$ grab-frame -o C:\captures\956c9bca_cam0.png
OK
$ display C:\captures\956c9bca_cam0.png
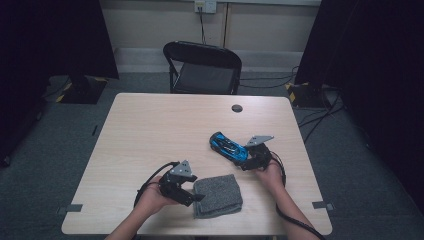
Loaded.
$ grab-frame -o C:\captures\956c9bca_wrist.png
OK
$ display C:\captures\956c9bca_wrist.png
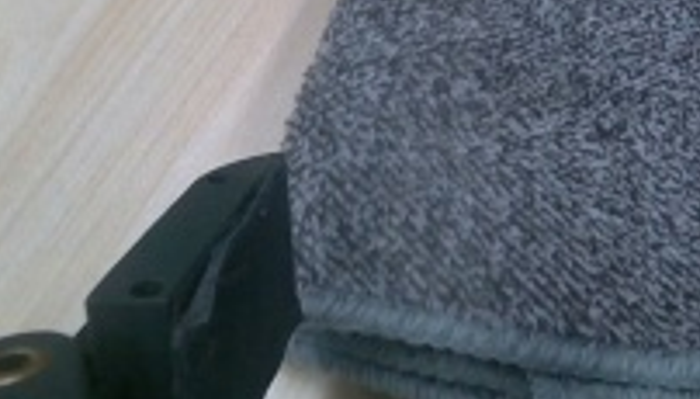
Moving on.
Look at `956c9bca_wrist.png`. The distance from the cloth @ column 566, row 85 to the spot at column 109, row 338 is 4 inches.
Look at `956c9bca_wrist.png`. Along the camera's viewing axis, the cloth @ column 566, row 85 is 6 inches out.
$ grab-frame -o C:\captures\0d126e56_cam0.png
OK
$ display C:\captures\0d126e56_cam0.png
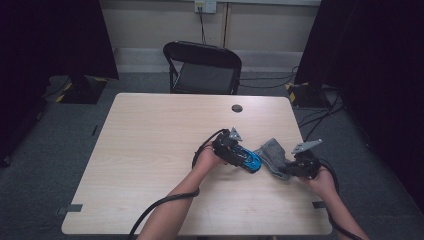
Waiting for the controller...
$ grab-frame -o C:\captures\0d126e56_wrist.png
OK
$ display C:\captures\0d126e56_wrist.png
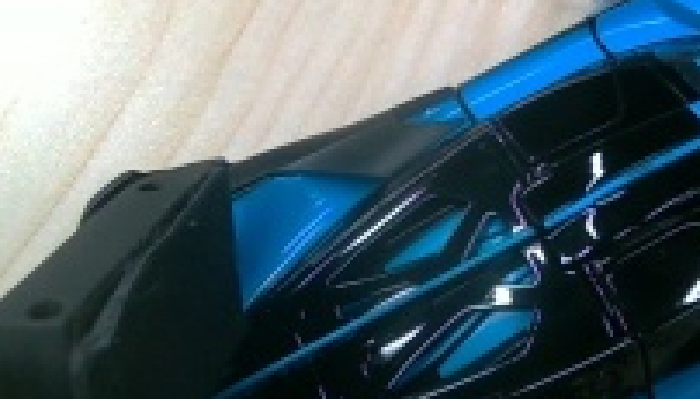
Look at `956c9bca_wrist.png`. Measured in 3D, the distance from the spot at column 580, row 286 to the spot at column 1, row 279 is 4 inches.
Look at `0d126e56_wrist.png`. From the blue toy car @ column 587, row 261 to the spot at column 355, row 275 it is 1 inch.
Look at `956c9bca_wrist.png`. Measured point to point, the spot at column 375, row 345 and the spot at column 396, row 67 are 2 inches apart.
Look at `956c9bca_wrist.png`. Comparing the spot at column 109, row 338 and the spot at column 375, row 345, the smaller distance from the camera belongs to the spot at column 109, row 338.
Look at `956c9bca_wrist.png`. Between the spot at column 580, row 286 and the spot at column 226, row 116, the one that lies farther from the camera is the spot at column 226, row 116.
